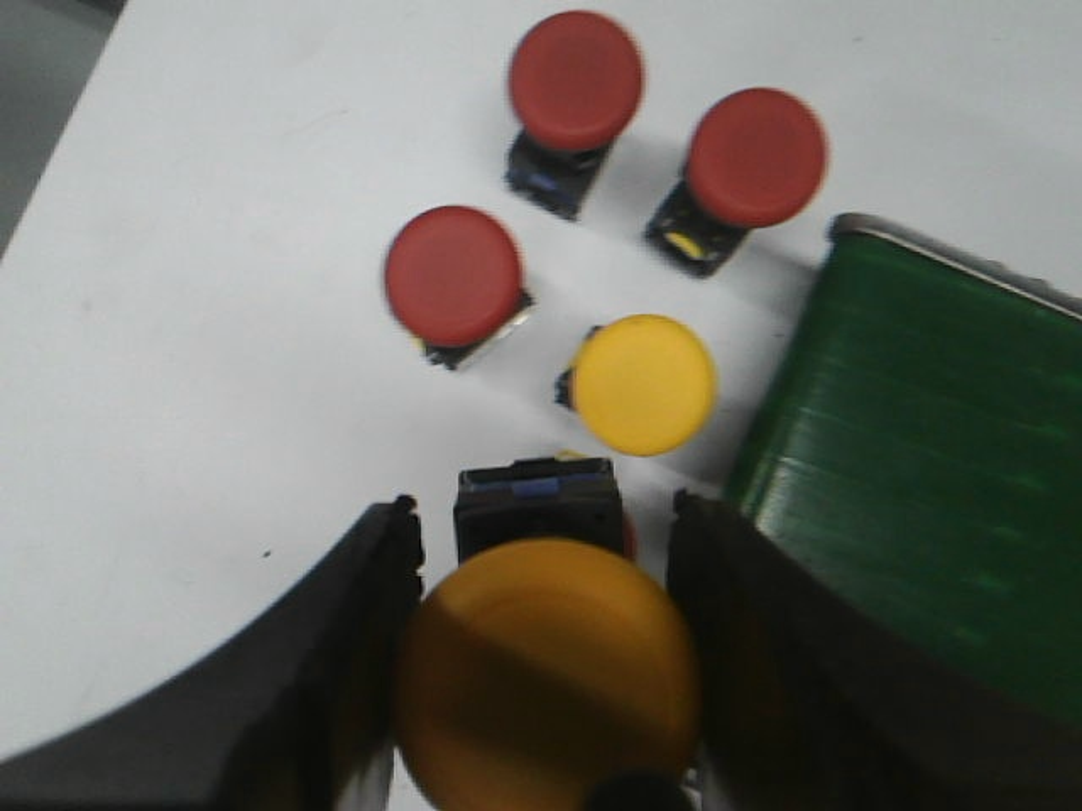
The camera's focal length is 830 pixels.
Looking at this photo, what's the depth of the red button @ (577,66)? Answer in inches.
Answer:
It's roughly 9.1 inches from the lens.
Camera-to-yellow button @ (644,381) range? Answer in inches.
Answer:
8.8 inches.
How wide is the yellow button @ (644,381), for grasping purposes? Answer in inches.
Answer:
Close to 1.5 inches.
